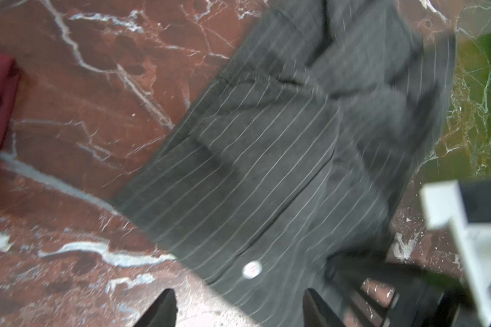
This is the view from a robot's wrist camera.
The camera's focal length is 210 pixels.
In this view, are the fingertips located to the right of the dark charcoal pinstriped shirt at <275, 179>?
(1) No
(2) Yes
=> (1) No
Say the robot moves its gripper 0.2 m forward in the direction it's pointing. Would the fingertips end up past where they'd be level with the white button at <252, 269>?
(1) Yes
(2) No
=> (1) Yes
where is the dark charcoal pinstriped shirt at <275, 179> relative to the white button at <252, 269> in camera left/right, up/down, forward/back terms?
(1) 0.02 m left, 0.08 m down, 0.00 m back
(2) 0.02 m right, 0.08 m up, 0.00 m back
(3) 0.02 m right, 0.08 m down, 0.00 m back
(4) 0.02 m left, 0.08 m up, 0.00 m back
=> (2) 0.02 m right, 0.08 m up, 0.00 m back
